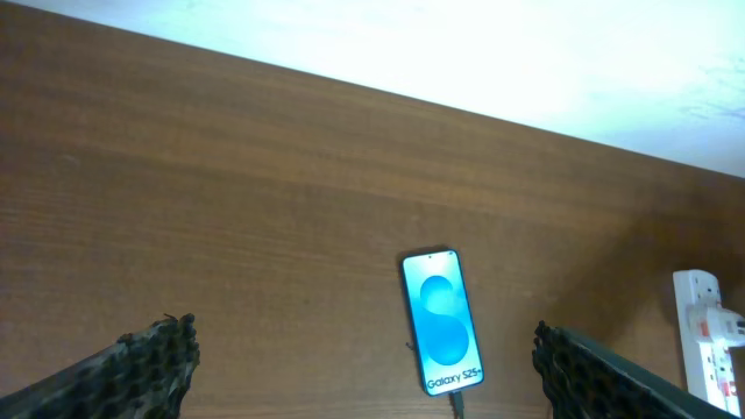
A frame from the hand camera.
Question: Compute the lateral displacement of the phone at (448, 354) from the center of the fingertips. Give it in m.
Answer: 0.087 m right

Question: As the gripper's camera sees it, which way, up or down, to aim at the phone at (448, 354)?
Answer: down

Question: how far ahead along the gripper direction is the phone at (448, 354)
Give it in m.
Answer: 0.248 m

